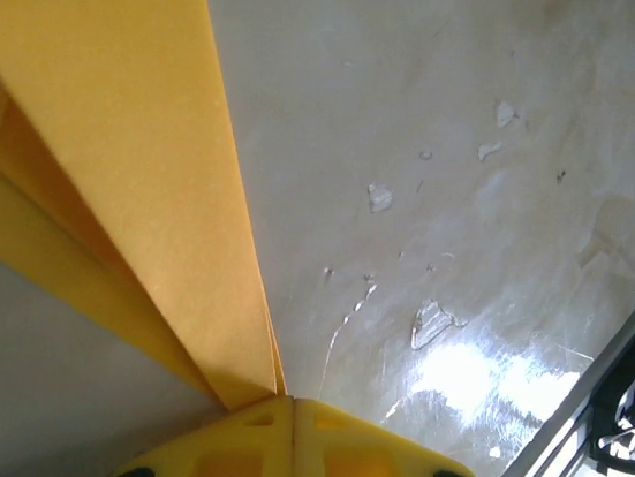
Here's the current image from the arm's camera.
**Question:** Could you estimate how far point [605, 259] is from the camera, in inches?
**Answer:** The depth of point [605, 259] is 8 inches.

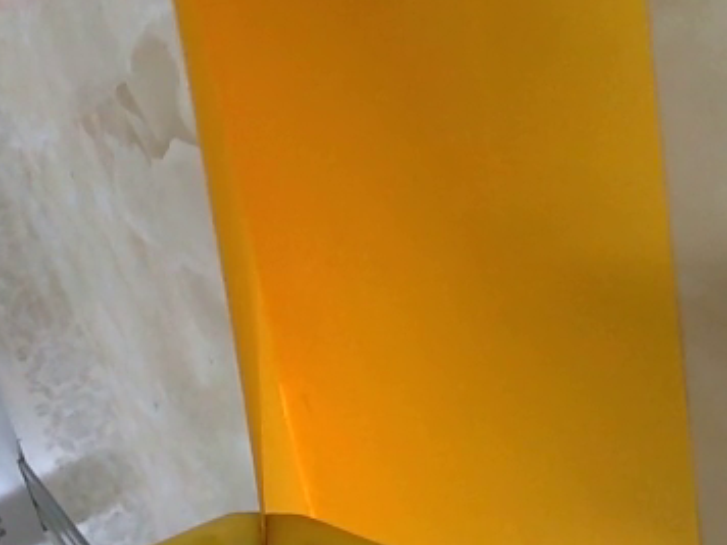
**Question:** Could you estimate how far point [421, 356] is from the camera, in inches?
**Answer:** The depth of point [421, 356] is 5 inches.

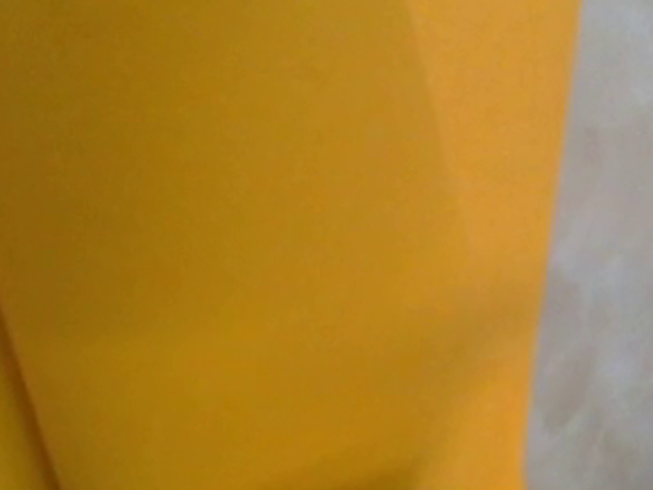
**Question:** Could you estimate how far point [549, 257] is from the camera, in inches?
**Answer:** The depth of point [549, 257] is 4 inches.

